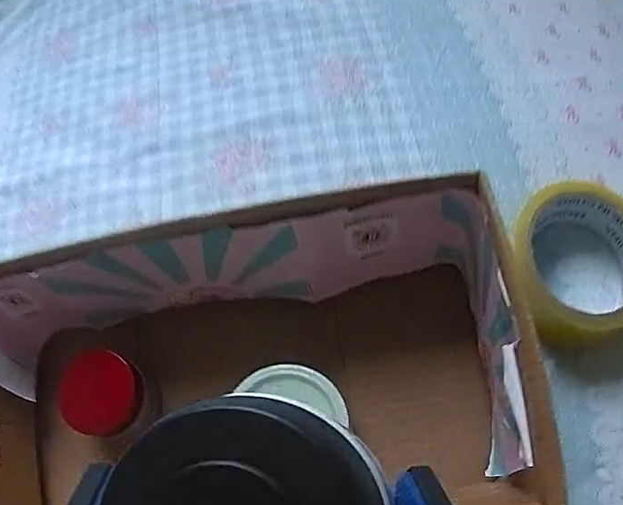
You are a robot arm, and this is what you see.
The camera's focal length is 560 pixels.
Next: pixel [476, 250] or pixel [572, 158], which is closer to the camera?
Pixel [476, 250]
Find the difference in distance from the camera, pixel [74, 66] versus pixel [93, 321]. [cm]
Approx. 14.0 centimetres
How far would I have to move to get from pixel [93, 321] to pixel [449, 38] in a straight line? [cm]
Approx. 35.3 centimetres
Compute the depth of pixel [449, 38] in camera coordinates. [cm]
Approx. 42.6 centimetres
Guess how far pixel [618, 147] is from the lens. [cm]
Approx. 36.4 centimetres
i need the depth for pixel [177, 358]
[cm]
Approx. 34.6 centimetres
